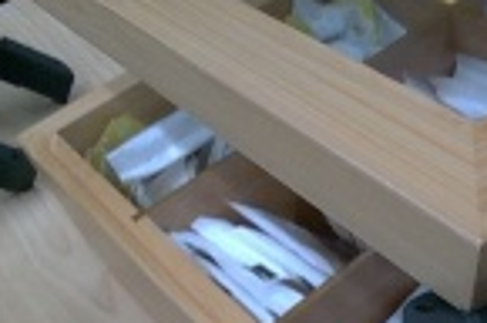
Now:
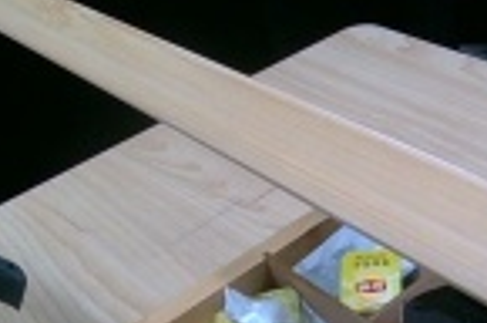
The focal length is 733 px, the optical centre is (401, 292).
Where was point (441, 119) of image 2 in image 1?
out of view
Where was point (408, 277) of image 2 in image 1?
out of view
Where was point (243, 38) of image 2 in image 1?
out of view
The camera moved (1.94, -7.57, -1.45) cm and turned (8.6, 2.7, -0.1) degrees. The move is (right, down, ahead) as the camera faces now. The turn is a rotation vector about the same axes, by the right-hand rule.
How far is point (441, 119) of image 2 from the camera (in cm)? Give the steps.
In image 1: out of view, so can't triangulate
Depth ≈ 55.4 cm
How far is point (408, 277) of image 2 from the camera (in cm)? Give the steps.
In image 1: out of view, so can't triangulate
Depth ≈ 34.1 cm
